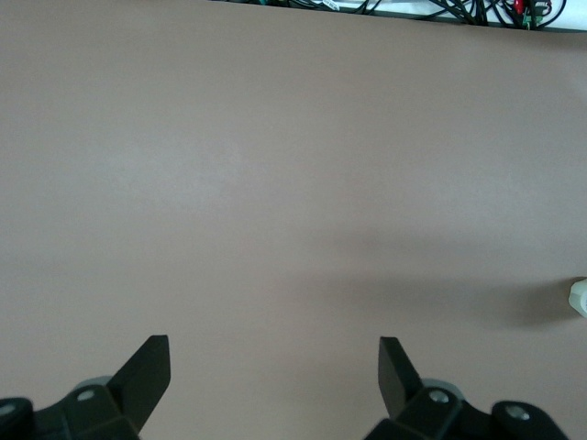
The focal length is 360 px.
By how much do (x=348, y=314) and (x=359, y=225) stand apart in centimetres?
16.3

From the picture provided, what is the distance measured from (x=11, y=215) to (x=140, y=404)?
0.676 meters

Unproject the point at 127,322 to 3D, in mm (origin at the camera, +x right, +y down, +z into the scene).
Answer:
(-306, 178, 638)

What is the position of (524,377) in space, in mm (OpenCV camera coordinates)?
(420, 283, 650)

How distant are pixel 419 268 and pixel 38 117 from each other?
0.720m

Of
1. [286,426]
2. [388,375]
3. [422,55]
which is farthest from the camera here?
[286,426]

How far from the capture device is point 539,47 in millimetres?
614

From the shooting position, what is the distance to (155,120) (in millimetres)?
615

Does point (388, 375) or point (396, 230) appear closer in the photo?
point (388, 375)

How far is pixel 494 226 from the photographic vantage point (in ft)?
2.074

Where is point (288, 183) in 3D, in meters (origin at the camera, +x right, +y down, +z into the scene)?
(-0.014, -0.070, 0.625)

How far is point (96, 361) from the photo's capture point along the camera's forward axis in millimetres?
642

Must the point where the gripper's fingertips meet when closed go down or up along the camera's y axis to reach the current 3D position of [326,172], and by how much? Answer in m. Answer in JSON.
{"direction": "up", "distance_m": 0.152}

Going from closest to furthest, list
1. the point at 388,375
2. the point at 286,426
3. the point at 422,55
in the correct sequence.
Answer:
the point at 388,375 < the point at 422,55 < the point at 286,426

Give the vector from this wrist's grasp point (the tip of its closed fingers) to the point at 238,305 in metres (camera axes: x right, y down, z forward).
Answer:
(-0.093, 0.084, 0.473)

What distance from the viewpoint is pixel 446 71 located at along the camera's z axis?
61.5 centimetres

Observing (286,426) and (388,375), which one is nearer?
(388,375)

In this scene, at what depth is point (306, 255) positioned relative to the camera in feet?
2.076

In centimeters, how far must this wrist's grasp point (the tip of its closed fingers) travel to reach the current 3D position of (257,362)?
52.0

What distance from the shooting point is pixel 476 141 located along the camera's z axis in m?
0.623

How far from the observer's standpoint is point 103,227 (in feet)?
2.055

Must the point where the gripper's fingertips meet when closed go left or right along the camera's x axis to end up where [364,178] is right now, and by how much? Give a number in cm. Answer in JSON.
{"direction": "right", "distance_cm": 13.0}

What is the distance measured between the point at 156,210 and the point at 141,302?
168mm

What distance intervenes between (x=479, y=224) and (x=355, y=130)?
27.7 centimetres

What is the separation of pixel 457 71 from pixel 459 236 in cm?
28.8

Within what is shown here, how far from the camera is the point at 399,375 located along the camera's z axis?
0.389 feet

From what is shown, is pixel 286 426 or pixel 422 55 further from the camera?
pixel 286 426
